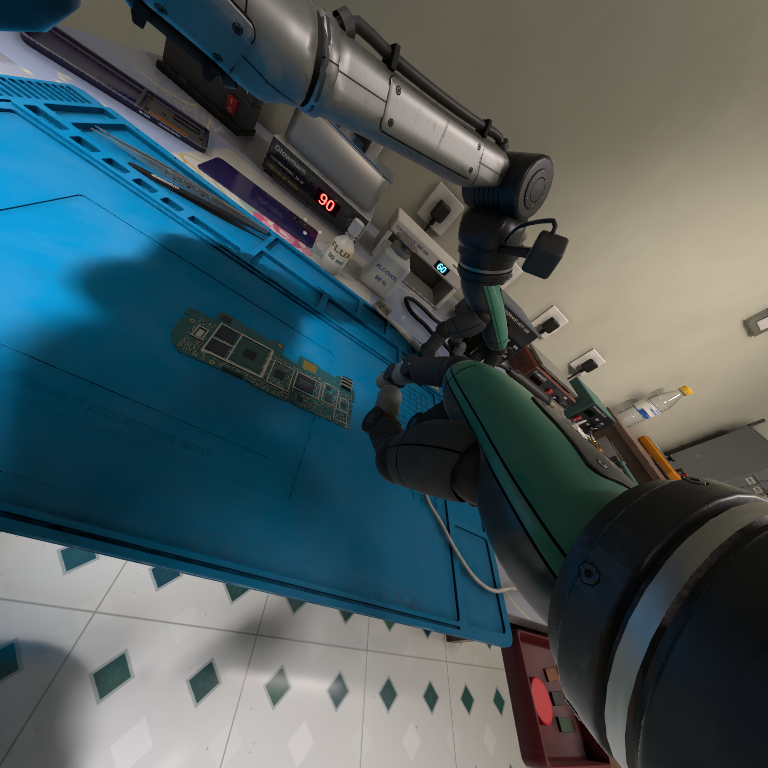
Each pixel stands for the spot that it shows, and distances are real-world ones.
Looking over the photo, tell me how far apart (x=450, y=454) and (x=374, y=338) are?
30.0 centimetres

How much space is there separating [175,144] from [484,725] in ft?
5.121

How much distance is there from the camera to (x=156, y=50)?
0.553m

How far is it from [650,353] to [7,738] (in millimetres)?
1653

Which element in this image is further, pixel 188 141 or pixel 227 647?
pixel 227 647

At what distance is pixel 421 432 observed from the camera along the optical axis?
0.108m

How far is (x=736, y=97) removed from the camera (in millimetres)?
555

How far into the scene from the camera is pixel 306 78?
0.470 ft

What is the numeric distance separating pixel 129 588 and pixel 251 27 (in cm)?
87.3

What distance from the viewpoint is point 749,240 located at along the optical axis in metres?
0.713

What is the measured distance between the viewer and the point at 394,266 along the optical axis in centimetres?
43.9

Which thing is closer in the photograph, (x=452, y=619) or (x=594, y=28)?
(x=452, y=619)

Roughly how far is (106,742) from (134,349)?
75.2cm

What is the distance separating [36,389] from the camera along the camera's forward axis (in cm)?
13.8

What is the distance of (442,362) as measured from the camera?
0.148 metres

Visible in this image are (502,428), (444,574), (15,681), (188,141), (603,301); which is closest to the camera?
(502,428)

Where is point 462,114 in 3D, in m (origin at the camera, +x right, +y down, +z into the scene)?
(0.056, -0.192, 0.204)

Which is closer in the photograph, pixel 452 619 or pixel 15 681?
pixel 452 619

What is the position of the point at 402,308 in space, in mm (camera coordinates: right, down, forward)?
(34, -137, 520)

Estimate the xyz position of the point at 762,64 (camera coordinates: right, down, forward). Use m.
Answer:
(0.695, -0.587, 0.526)

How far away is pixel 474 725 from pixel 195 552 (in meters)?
1.256

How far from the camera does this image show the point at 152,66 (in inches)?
17.07

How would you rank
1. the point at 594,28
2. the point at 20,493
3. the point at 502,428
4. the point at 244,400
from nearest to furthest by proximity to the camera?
1. the point at 502,428
2. the point at 20,493
3. the point at 244,400
4. the point at 594,28
